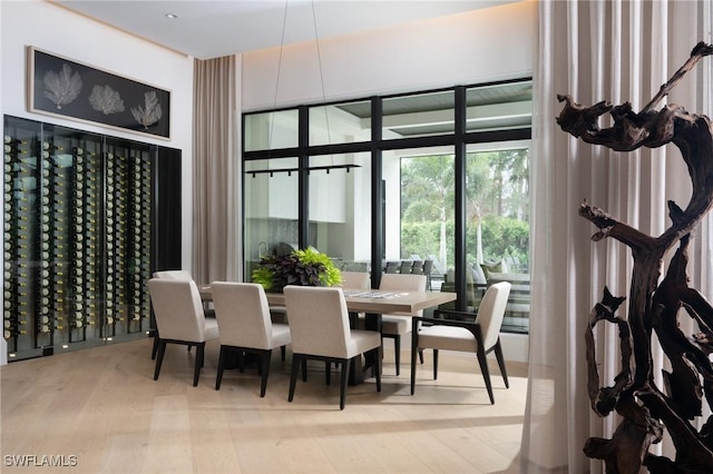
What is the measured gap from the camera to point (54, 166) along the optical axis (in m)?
5.30

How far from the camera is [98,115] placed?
18.9ft

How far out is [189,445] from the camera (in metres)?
2.97

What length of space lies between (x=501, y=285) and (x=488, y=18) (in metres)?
2.84

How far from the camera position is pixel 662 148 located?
2115 millimetres

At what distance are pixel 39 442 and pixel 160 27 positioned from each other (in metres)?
4.25

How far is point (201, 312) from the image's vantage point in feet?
13.9

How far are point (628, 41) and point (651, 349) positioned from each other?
1.25m

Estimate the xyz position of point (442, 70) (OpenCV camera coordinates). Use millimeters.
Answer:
(881, -1700, 5547)

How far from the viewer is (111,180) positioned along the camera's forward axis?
589 centimetres

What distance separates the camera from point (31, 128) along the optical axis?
5094mm

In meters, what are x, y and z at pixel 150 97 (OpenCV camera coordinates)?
(-2.41, -1.64, 6.38)

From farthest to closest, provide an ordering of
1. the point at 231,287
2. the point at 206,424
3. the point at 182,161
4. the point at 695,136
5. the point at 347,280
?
the point at 182,161, the point at 347,280, the point at 231,287, the point at 206,424, the point at 695,136

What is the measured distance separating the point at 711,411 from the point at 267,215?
5620mm

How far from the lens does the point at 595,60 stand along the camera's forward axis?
231 centimetres

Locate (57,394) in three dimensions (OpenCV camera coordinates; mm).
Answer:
(-2168, 1142, 3938)

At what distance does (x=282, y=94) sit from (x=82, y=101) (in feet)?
7.15

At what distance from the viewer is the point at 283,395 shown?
13.0 feet

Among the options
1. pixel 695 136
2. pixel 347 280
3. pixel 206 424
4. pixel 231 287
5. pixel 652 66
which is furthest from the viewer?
pixel 347 280

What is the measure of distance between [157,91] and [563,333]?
5.63 meters

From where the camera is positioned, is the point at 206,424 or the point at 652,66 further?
the point at 206,424

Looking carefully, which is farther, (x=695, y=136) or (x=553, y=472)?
(x=553, y=472)
